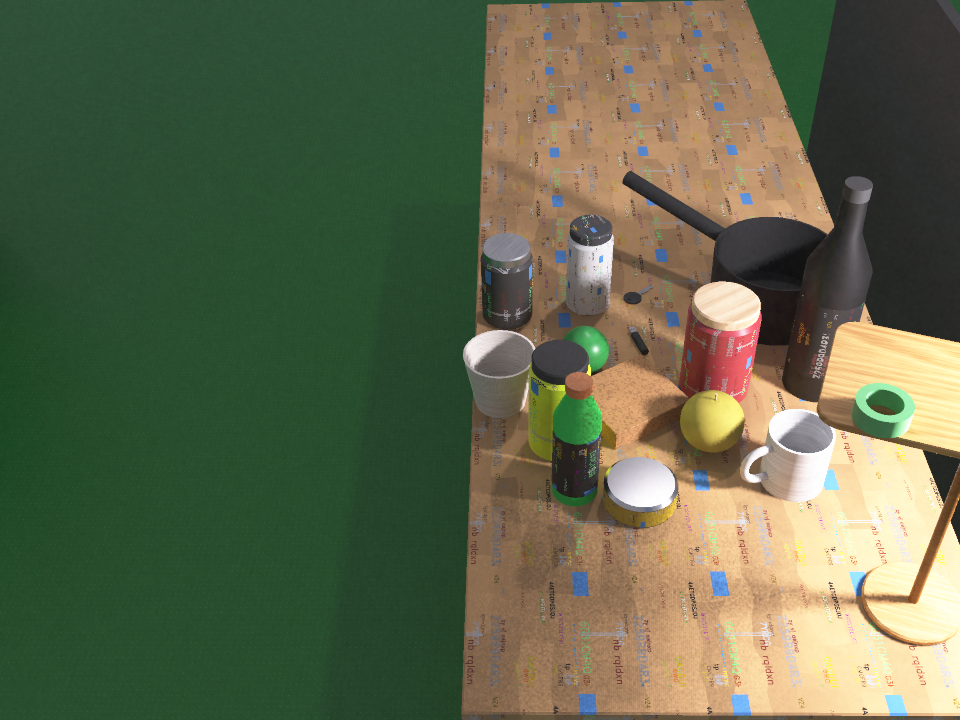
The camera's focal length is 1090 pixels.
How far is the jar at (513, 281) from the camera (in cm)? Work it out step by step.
Physical span ≈ 6.8 cm
Edge pixels: (481, 281), (532, 281)
Apparent span = 532 − 481 = 51 px
Distance = focal length × physical span ÷ apparent span = 1090 × 6.8 ÷ 51 = 145.3 cm
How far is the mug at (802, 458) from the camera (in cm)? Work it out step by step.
Physical span ≈ 7.6 cm
Edge pixels: (766, 439), (826, 471)
Apparent span = √((826 − 766)² + (471 − 439)²) = 68 px
Distance = focal length × physical span ÷ apparent span = 1090 × 7.6 ÷ 68 = 121.8 cm
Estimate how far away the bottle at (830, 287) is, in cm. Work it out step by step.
Physical span ≈ 7.4 cm
Edge pixels: (802, 281), (865, 296)
Apparent span = √((865 − 802)² + (296 − 281)²) = 65 px
Distance = focal length × physical span ÷ apparent span = 1090 × 7.4 ÷ 65 = 124.1 cm
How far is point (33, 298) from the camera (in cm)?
297.2
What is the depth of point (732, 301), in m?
1.313
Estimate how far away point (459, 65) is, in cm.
393.9
